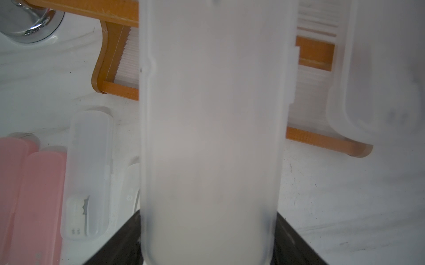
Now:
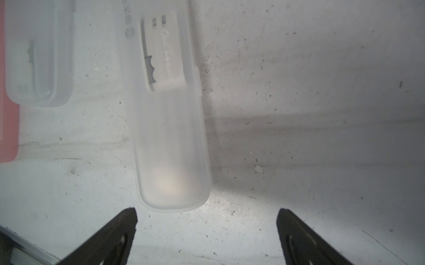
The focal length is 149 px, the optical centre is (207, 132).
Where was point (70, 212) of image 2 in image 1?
out of view
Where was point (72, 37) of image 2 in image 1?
[110, 190]
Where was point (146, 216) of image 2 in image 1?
out of view
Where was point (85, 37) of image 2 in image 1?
[120, 191]
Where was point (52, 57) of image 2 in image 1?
[94, 203]
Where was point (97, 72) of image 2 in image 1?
[128, 213]
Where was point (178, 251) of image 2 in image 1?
out of view
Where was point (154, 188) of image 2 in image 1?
out of view
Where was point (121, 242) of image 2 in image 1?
on the gripper
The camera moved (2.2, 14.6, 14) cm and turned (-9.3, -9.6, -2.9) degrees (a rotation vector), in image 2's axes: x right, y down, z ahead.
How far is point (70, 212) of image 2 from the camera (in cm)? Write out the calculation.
Match in image 1: out of view, so can't triangulate
Estimated depth ≈ 17.8 cm
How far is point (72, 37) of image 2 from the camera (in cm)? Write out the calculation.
Match in image 1: (110, 190)
Lens distortion: small, but non-square pixels can throw off triangulation
Estimated depth ≈ 17.0 cm
